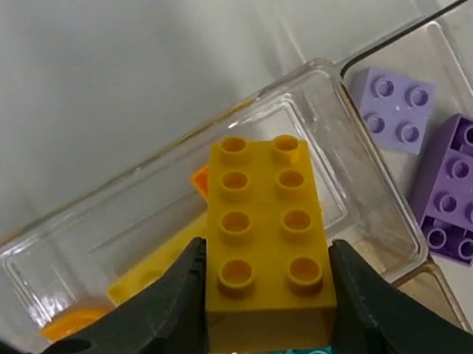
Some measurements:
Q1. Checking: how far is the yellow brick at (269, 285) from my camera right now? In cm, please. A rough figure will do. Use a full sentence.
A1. From the lens, the yellow brick at (269, 285) is about 12 centimeters away.

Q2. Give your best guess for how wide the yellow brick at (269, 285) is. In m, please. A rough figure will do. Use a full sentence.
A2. For the yellow brick at (269, 285), the width is 0.03 meters.

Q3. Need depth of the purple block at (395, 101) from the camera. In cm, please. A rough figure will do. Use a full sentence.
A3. In this image, the depth of the purple block at (395, 101) is roughly 22 centimeters.

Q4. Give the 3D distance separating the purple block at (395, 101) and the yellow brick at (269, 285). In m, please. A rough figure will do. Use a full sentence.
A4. From the purple block at (395, 101) to the yellow brick at (269, 285) it is 0.12 meters.

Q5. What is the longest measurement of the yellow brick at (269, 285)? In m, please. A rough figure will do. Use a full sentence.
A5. The estimated length of the yellow brick at (269, 285) is 0.06 meters.

